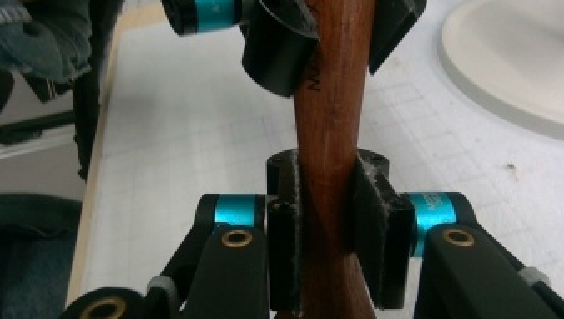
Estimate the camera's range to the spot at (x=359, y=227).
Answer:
Its depth is about 89 millimeters.
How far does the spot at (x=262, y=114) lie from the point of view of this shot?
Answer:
It's 279 millimeters away.
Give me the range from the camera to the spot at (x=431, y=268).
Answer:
Around 67 millimeters.
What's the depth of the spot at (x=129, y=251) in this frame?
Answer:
About 210 millimeters.
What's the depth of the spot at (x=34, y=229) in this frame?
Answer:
About 331 millimeters from the camera.
